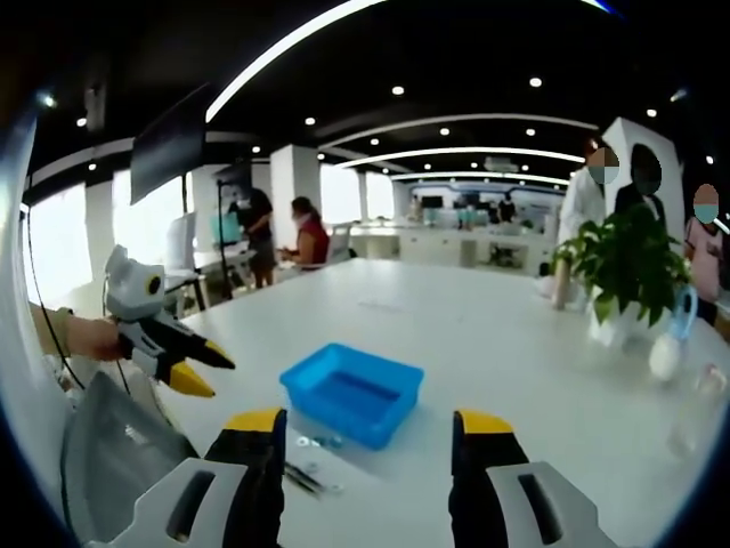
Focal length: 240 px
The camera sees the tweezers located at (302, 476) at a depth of 0.21 meters.
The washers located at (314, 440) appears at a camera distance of 0.26 meters.
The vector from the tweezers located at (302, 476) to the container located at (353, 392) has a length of 0.16 meters.
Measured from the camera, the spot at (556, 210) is 3.66 meters away.
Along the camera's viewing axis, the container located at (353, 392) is 0.35 meters out.
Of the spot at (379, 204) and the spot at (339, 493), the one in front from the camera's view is the spot at (339, 493).
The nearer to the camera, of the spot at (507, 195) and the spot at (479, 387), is the spot at (479, 387).
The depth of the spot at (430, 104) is 2.42 meters.
